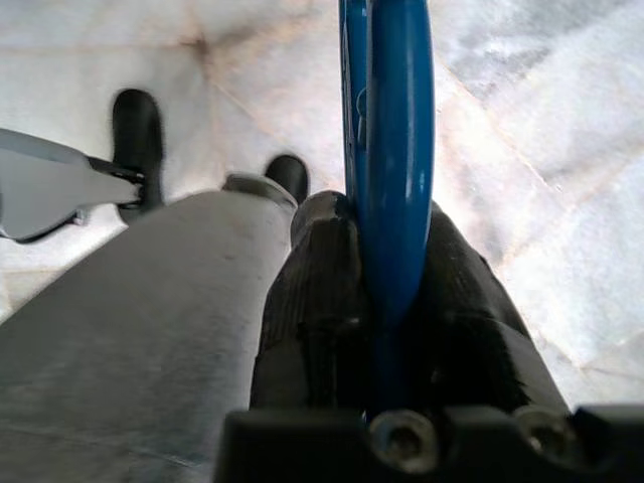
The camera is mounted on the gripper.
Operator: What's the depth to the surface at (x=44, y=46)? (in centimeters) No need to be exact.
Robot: about 55 cm
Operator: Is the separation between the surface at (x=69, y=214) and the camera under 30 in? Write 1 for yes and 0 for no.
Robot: 1
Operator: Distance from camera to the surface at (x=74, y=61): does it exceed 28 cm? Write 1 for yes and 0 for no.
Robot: 1
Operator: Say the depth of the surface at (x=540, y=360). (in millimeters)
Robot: about 63 mm
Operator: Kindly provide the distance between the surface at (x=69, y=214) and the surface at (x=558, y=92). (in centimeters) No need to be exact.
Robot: about 66 cm
